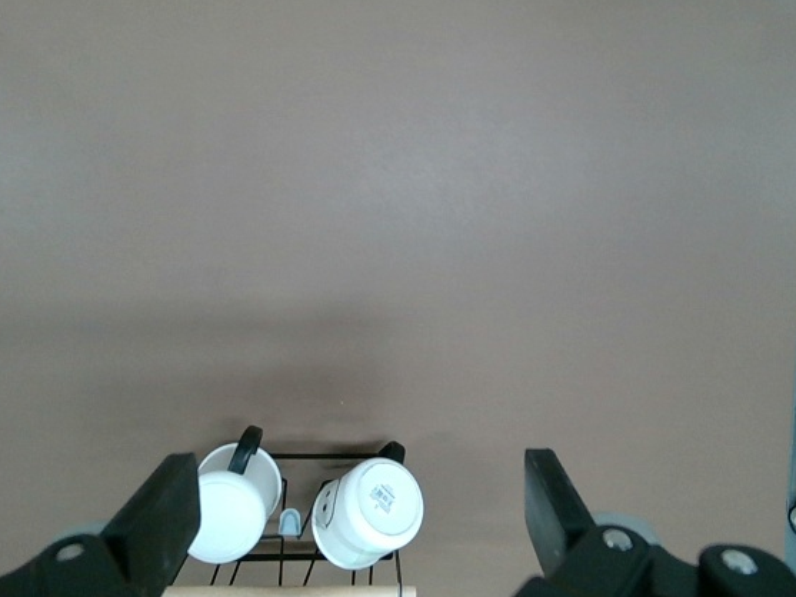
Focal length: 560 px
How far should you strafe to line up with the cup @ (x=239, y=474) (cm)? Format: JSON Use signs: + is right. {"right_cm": -14}
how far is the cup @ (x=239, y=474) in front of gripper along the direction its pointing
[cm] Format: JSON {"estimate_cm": 35}
